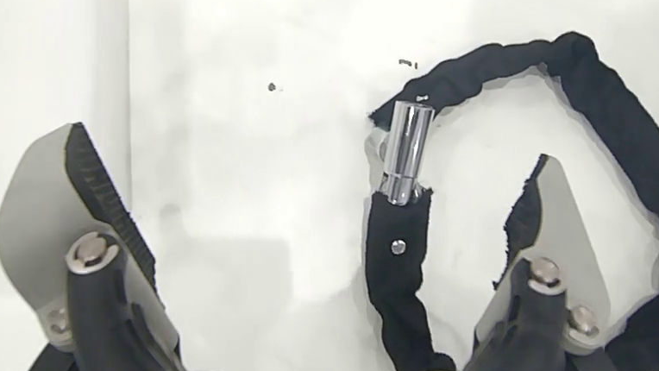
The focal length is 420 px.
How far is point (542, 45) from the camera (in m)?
0.237
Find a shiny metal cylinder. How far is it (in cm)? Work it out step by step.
Location: (404, 143)
Endpoints: (391, 201), (414, 103)
Span in pixels = sqrt((414 - 391)^2 + (201 - 103)^2) = 101 px
Real span ≈ 4.8 cm
Depth = focal length * real span / span in pixels = 420 * 4.8 / 101 = 20.0 cm
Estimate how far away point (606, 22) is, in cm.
27.5
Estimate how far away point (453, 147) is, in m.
0.237
